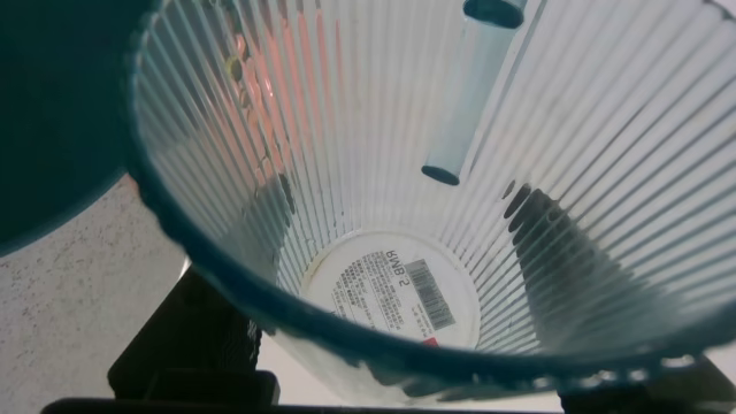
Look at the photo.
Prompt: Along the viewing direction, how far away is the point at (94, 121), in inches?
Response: Roughly 5 inches from the viewpoint.

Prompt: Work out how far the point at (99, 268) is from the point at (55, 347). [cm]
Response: Around 8 centimeters.

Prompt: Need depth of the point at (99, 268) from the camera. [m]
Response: Approximately 0.30 meters.

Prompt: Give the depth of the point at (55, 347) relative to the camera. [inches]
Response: Roughly 12 inches.

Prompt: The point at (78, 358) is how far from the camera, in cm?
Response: It's roughly 35 centimeters from the lens.

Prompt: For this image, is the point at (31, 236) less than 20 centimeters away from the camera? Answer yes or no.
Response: yes

